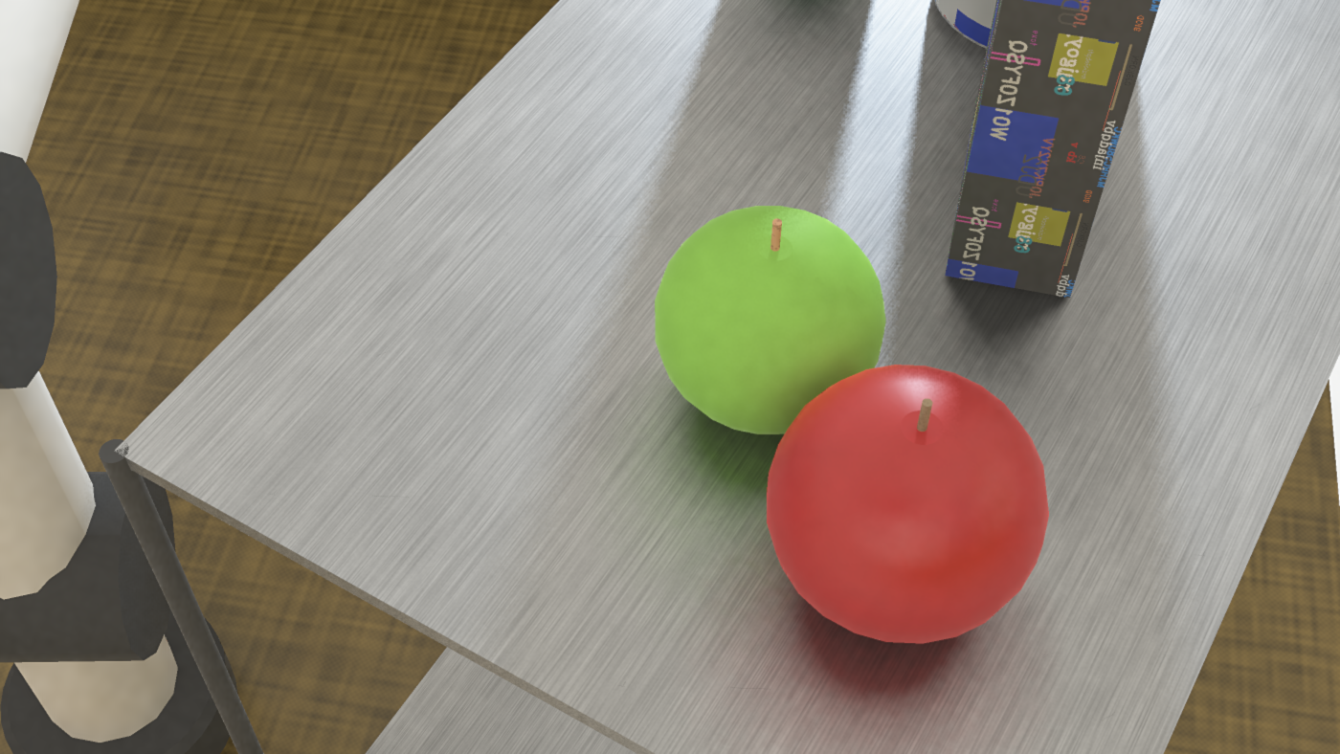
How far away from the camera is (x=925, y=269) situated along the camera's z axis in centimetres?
51.9

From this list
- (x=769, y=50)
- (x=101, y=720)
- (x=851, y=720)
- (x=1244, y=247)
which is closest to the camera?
(x=851, y=720)

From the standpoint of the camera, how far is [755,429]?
0.456 m

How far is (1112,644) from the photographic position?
0.437 metres

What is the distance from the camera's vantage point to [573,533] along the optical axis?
458mm

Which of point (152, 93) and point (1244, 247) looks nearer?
point (1244, 247)

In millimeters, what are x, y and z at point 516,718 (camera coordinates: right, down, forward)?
(-70, 156, 746)

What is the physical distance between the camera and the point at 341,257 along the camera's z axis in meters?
0.521

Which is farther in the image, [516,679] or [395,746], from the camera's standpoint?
[395,746]

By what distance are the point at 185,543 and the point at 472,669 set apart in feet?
0.541

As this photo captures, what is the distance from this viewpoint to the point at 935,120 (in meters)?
0.561

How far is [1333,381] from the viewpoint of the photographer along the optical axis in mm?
1775

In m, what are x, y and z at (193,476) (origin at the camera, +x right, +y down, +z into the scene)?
(-0.136, 0.029, 0.468)

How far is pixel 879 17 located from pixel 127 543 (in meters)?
0.343

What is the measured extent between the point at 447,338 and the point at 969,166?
0.165 m

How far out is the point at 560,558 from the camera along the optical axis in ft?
1.485

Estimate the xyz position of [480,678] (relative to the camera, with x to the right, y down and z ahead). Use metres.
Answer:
(-0.088, 0.140, 0.758)

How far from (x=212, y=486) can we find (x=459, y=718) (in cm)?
30.8

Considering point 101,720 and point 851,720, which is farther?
point 101,720

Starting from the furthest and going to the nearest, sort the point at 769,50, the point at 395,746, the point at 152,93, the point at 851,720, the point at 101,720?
the point at 152,93, the point at 395,746, the point at 101,720, the point at 769,50, the point at 851,720

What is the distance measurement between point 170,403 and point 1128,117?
0.330 metres

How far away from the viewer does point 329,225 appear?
942 millimetres
